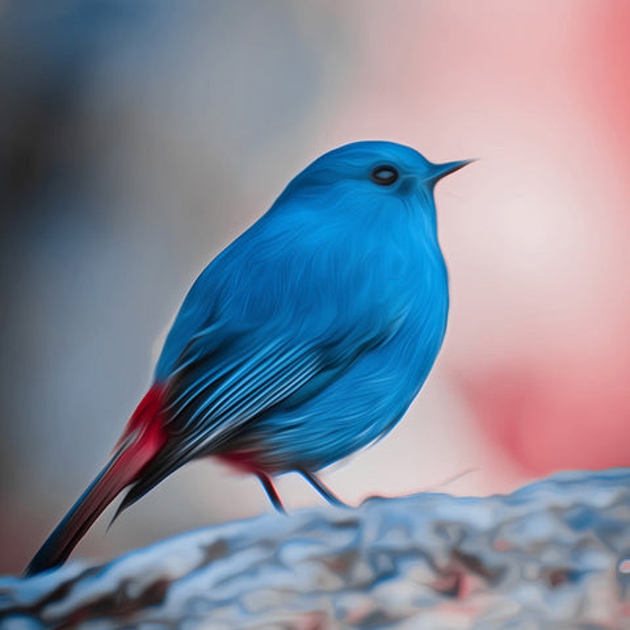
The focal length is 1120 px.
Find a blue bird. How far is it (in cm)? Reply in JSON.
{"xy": [294, 335], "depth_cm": 24.7}
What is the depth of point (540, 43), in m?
0.261
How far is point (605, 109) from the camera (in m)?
0.261
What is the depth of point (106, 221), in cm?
25.5
